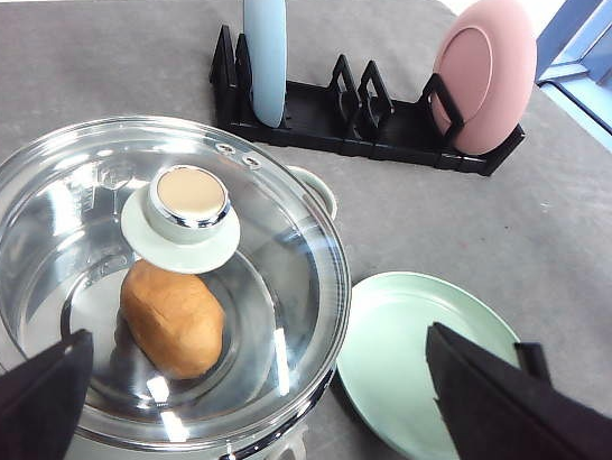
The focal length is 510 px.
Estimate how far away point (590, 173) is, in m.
0.83
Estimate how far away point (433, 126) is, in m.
0.74
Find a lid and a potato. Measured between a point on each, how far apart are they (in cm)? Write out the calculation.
Lid: pixel (45, 254), depth ≈ 37.0 cm
Potato: pixel (175, 318), depth ≈ 34.4 cm
Gap across the image ≈ 10.7 cm
Depth gap = 37.0 − 34.4 = 2.6 cm
Distance = √(gap across the image² + depth gap²) = √(10.7² + 2.6²) = 11.0 cm
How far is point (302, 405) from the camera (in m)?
0.30
